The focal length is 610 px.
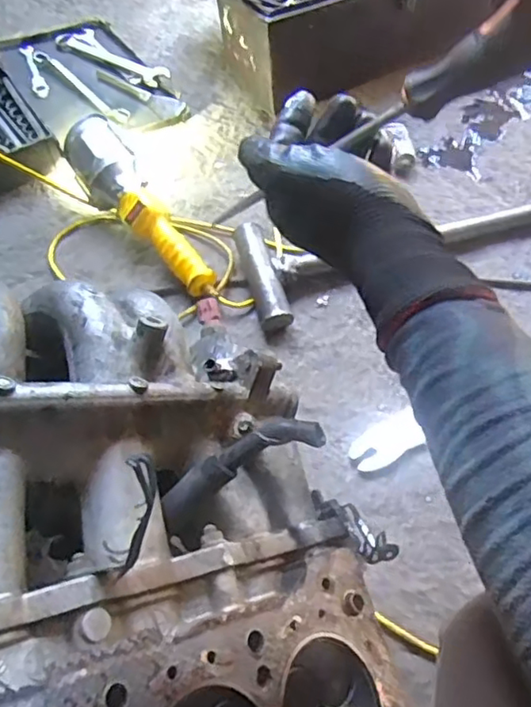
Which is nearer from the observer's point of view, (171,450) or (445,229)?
(171,450)

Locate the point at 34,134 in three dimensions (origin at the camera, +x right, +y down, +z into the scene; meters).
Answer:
(-0.315, -0.300, 0.819)

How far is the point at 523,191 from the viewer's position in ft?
2.559

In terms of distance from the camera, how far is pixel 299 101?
382 mm

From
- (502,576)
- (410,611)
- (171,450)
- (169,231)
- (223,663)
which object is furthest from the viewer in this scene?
(169,231)

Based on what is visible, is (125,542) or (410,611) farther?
(410,611)

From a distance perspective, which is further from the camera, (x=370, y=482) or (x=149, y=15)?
(x=149, y=15)

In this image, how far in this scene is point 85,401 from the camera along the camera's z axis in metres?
0.344

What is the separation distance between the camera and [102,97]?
0.916 metres

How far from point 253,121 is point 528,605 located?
0.800 metres

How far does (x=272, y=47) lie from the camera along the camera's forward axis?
79.6 cm

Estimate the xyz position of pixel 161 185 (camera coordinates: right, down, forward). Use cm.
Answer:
(-13.8, -22.3, 79.7)

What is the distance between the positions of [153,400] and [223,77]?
0.739 m

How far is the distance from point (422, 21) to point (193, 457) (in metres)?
0.769

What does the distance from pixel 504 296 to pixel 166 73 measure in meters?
0.617

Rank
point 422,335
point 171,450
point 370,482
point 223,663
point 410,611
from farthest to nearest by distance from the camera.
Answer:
point 370,482, point 410,611, point 171,450, point 223,663, point 422,335

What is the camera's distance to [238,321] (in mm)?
681

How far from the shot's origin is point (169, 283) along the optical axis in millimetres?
723

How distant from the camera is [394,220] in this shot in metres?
0.293

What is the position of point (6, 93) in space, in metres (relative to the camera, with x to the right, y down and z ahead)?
(-0.374, -0.377, 0.863)

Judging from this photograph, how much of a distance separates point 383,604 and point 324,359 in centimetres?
23.9

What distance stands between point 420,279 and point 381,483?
0.339m

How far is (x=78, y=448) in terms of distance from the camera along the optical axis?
352 mm
